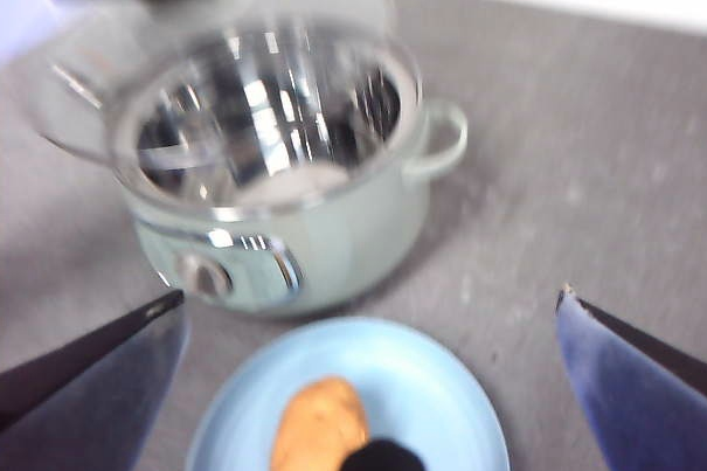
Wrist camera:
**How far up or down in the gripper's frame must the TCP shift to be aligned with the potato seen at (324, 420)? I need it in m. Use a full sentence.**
The TCP, moving up or down in the gripper's frame to center on the potato seen at (324, 420), needs to go 0.16 m down.

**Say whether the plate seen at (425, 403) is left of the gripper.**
no

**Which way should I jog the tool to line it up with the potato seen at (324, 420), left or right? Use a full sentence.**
With respect to the fingers, the potato seen at (324, 420) is located on the left.

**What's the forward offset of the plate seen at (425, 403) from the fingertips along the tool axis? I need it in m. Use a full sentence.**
The axial distance from the jaws to the plate seen at (425, 403) is 0.18 m.

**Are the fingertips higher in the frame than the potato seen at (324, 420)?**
Yes.

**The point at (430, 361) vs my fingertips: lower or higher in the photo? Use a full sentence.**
The point at (430, 361) is lower in the photo.

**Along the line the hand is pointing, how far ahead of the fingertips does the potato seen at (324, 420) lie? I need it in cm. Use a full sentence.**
Along the gripper's pointing direction, the potato seen at (324, 420) lies ahead of the fingertips by 13 cm.

